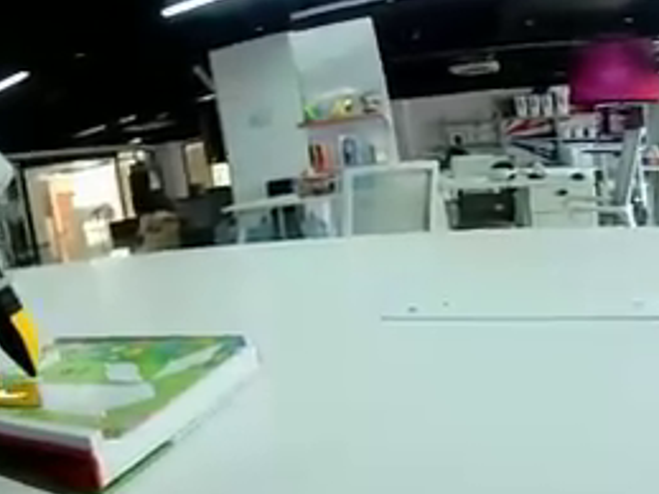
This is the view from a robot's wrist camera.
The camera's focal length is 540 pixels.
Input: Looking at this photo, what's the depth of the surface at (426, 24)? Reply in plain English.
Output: Along the camera's viewing axis, the surface at (426, 24) is 5.506 metres out.
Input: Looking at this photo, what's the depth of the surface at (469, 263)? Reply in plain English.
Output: Along the camera's viewing axis, the surface at (469, 263) is 0.756 metres out.
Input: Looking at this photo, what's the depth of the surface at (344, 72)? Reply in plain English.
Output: Along the camera's viewing axis, the surface at (344, 72) is 4.313 metres out.
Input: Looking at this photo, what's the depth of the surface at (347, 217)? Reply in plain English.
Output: Along the camera's viewing axis, the surface at (347, 217) is 2.231 metres out.
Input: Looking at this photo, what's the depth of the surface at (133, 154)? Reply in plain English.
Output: Along the camera's viewing axis, the surface at (133, 154) is 5.007 metres out.
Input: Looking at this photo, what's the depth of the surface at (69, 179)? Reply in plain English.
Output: Along the camera's viewing axis, the surface at (69, 179) is 4.754 metres out.
